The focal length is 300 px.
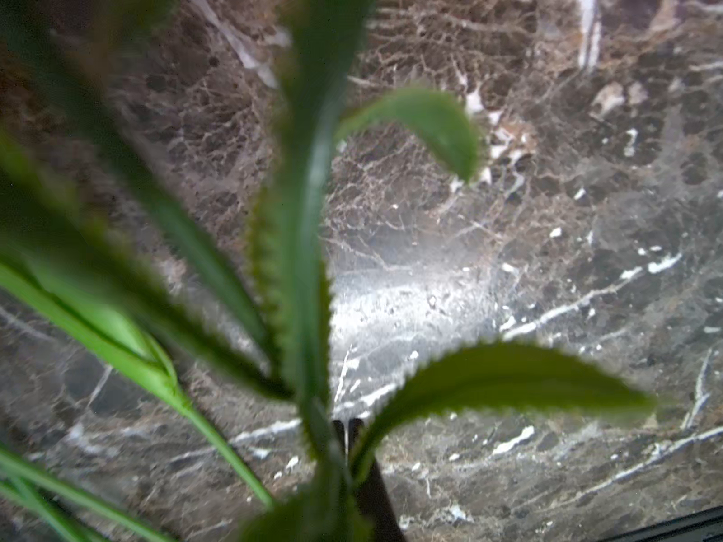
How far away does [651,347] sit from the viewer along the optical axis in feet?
0.683

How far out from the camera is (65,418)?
0.139 m

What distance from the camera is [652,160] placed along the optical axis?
0.159 meters

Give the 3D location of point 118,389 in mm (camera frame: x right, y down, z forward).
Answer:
(-116, 53, 140)

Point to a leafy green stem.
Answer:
(310, 282)

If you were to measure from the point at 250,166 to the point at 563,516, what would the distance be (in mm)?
333

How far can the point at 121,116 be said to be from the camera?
0.341 feet

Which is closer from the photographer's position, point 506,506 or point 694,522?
point 506,506

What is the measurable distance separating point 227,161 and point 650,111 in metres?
0.194

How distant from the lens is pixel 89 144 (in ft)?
0.344

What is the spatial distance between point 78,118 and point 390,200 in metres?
0.120

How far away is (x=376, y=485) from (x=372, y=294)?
8.9 centimetres

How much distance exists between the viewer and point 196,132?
0.111m

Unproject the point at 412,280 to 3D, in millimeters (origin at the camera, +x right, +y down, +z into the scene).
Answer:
(25, 4, 153)

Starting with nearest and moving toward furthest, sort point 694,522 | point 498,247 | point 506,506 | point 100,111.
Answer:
point 100,111 < point 498,247 < point 506,506 < point 694,522

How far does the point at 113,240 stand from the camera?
0.117 m

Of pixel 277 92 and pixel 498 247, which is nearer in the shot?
pixel 277 92

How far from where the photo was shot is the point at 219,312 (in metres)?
0.136
